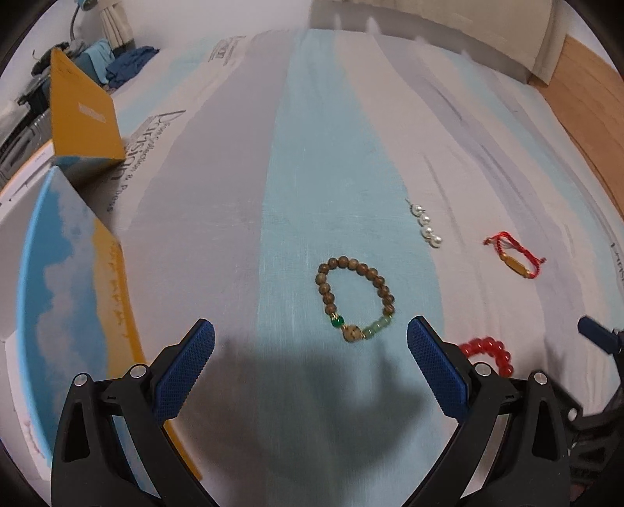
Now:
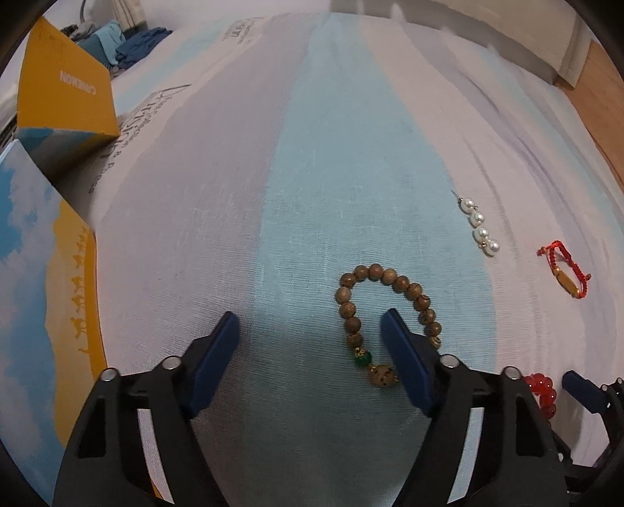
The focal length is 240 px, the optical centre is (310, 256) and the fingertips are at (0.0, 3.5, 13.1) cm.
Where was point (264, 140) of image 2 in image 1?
[257, 166]
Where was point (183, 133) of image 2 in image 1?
[187, 159]
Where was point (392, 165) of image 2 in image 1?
[357, 181]
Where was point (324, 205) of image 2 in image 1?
[304, 217]
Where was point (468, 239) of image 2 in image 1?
[416, 235]
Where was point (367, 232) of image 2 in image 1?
[337, 234]
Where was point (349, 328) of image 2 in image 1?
[326, 300]
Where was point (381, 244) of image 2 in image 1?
[347, 242]
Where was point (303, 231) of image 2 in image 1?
[290, 235]
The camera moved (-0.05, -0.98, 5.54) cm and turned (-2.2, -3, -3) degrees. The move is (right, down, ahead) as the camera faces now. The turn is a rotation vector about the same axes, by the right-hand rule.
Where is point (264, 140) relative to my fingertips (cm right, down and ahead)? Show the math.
Match in image 1: (257, 166)
Lens distortion: too large to triangulate
Depth ≈ 18.5 cm
Right of the camera ≈ -3.9 cm
Down from the camera ≈ -9.8 cm
From the fingertips = (right, down, depth) − fingertips = (-3.9, -9.8, 18.5) − (0.0, 3.5, 13.1) = (-3.9, -13.3, 5.4) cm
If I closed now, would that point be between the fingertips? no
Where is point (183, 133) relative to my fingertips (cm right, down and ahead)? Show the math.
Match in image 1: (187, 159)
Lens distortion: too large to triangulate
Depth ≈ 20.0 cm
Right of the camera ≈ -13.1 cm
Down from the camera ≈ -12.8 cm
From the fingertips = (right, down, depth) − fingertips = (-13.1, -12.8, 20.0) − (0.0, 3.5, 13.1) = (-13.1, -16.3, 6.9) cm
If I closed now, would that point be between the fingertips? no
